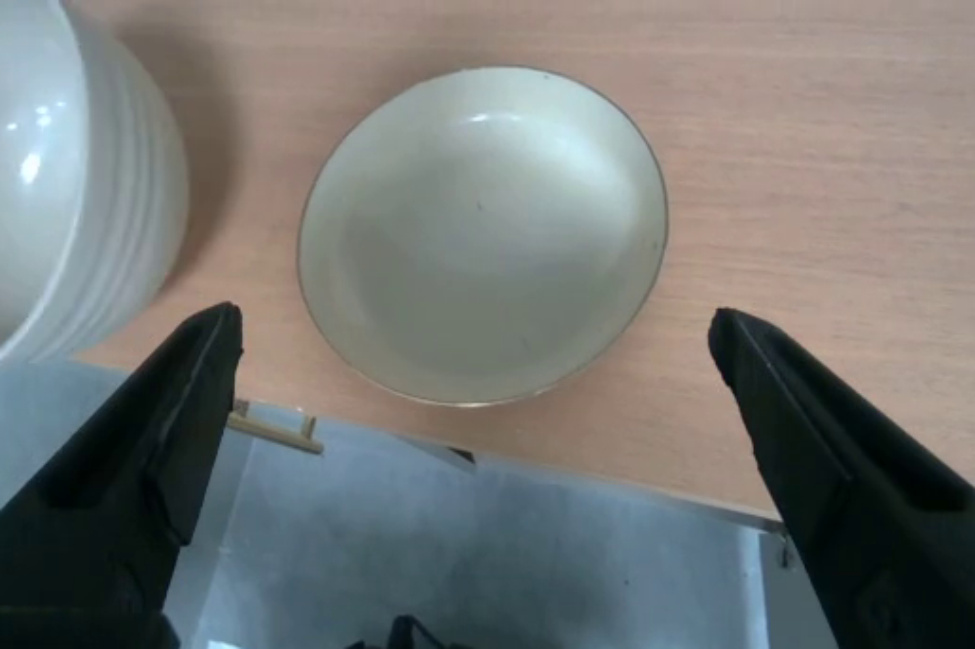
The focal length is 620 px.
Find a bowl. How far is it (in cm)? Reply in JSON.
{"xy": [485, 229], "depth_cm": 28.7}
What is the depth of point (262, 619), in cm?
106.1
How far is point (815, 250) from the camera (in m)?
0.25
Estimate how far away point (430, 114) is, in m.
0.30
